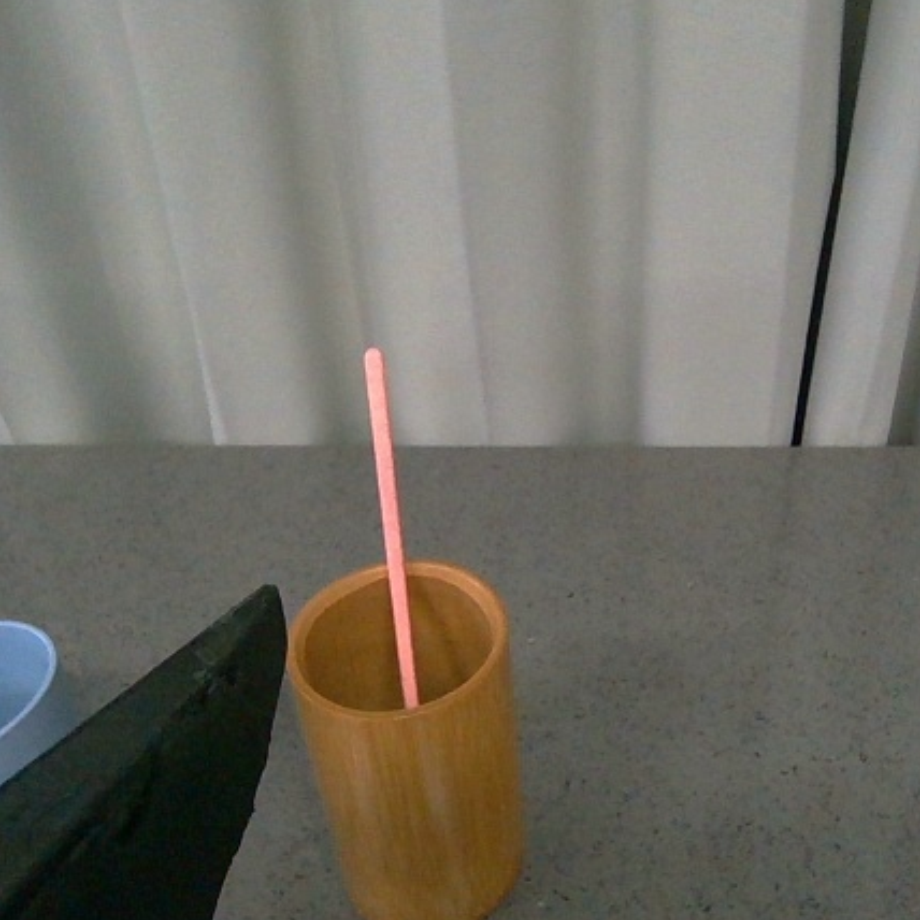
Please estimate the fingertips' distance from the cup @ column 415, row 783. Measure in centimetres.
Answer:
It measures 21.7 centimeters.
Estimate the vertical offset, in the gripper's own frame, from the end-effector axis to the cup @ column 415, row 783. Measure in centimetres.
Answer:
Move the gripper 17.9 centimeters down.
